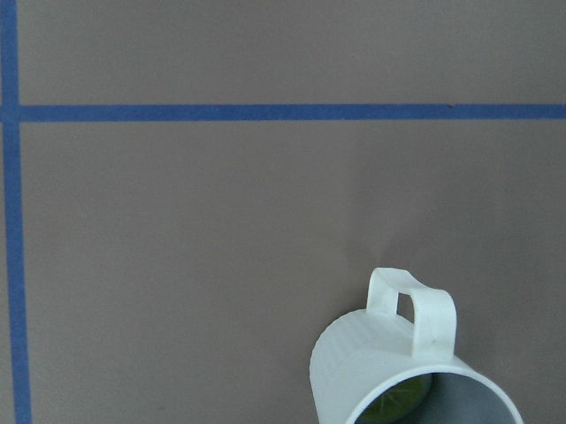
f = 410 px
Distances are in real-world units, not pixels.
[request] How far is the spot at (x=493, y=147) from the spot at (x=232, y=71)? Roughly is fine. Don't use digits.
[reply] seven inches
[request] So how far is the spot at (x=455, y=247) from the spot at (x=19, y=163)? Roughly is fine. Don't use digits.
[reply] eleven inches
[request] the depth at the spot at (x=19, y=163)? Roughly is fine. Don't use digits.
[reply] ten inches
[request] How far away does the spot at (x=232, y=71) sit from the point where this was shot? Roughly is fine. Don't use digits.
[reply] ten inches
